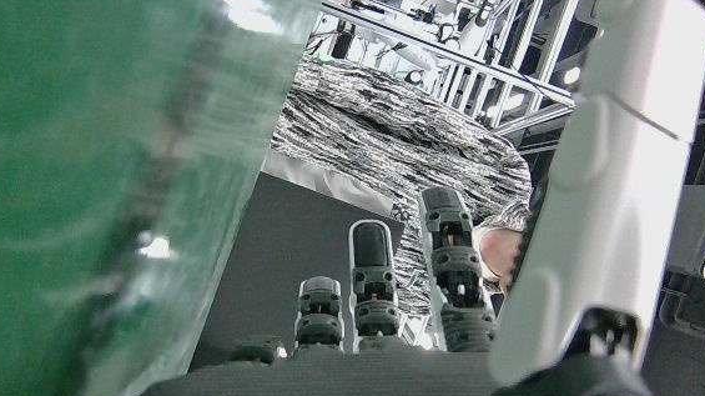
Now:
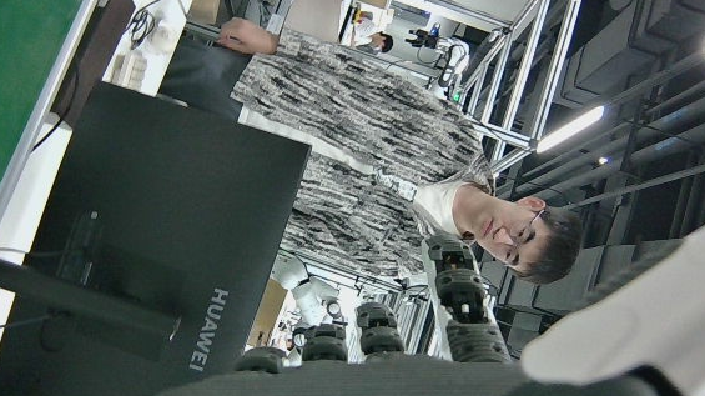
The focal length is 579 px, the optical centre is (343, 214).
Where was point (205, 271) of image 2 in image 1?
hidden
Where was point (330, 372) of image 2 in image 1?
on the gripper
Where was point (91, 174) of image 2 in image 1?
hidden
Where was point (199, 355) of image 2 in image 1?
out of view
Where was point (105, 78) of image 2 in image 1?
hidden
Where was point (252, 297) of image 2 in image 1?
hidden
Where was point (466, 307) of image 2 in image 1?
on the gripper
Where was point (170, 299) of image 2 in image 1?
hidden
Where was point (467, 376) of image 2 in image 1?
on the gripper
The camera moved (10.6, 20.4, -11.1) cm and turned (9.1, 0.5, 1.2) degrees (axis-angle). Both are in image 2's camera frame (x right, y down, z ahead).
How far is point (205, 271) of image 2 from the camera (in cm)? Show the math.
Same point in image 1: hidden, so can't triangulate
Depth by eye: about 74.8 cm
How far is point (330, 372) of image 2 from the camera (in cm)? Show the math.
Same point in image 1: it moves with the camera, so can't triangulate
Depth by eye: about 12.2 cm
